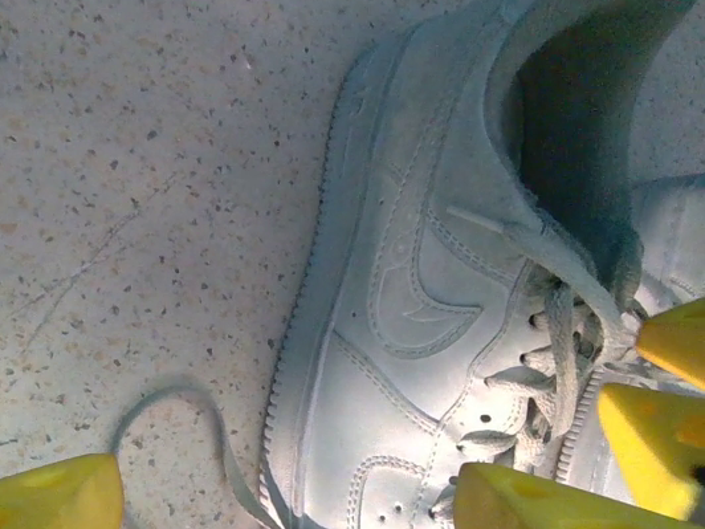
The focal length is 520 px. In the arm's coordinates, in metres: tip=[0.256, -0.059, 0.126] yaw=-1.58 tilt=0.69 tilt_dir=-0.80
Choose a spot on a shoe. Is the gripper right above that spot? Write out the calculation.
Shoe: pixel (456, 321)
Where the gripper would land: (132, 387)
Gap right in the image ≈ 0.088 m
Gap up in the image ≈ 0.026 m
Image right, in the arm's axes = (cos(yaw), sin(yaw)) = (cos(-1.58), sin(-1.58)) = (-0.009, -1.000)
Image up, in the arm's axes = (-sin(yaw), cos(yaw)) = (1.000, -0.009)
Move = gap right · image right + gap up · image up = 0.088 · (-0.009, -1.000) + 0.026 · (1.000, -0.009) = (0.025, -0.088) m
Goal = tip + move = (0.256, -0.059) + (0.025, -0.088) = (0.281, -0.147) m
Length of the move = √(0.025² + (-0.088)²) = 0.091 m
Lined up (within 0.02 m)? 0.091 ≥ 0.02, so no
